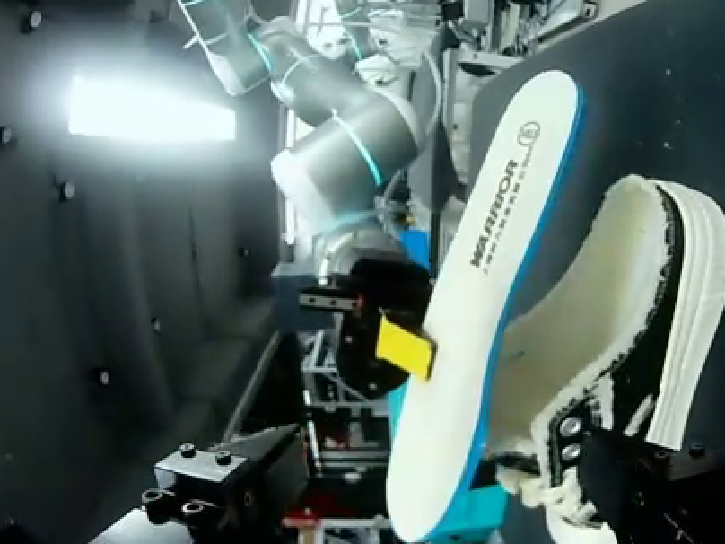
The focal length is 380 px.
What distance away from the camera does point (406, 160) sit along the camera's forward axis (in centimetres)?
42.0

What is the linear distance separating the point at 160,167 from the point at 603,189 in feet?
12.080

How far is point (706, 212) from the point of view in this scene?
0.127 metres

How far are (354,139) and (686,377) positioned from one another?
1.204 ft

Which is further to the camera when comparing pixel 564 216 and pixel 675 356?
pixel 564 216

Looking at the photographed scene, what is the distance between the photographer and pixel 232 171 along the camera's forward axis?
4679 millimetres

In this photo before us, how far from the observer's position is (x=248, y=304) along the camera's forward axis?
17.281ft

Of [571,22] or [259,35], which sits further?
[571,22]

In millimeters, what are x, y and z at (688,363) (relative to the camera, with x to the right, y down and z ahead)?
(164, 45, 137)

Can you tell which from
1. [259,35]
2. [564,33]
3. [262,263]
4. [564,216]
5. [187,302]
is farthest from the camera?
[262,263]

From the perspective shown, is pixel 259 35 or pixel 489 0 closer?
pixel 259 35

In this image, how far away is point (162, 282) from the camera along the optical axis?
10.879ft

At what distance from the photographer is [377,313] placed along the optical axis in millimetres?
270

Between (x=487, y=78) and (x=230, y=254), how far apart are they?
13.722 ft

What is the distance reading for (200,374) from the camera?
3800mm

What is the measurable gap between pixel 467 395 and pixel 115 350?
3.260m

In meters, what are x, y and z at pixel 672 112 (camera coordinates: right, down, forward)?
(0.182, -0.106, 0.160)

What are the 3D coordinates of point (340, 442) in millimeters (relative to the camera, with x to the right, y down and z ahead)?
(-331, 2013, 4220)

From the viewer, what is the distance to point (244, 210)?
5.136 meters

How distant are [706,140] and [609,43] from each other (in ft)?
0.464

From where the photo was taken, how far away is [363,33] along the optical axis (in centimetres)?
130.3

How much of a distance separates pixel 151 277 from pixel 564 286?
362.0cm

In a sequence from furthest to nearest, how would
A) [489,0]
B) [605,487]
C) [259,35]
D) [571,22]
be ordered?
[489,0]
[571,22]
[259,35]
[605,487]
